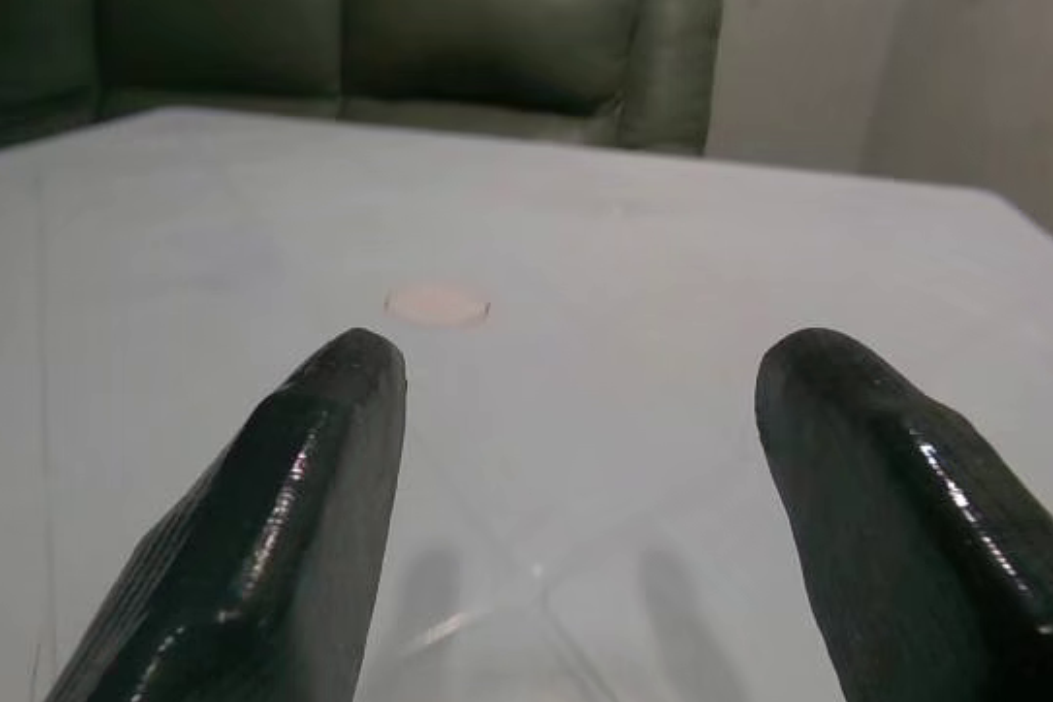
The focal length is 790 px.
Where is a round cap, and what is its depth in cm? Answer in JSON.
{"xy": [439, 305], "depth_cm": 36.7}
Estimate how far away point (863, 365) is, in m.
0.087
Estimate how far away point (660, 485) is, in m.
0.253
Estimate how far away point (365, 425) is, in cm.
7.8
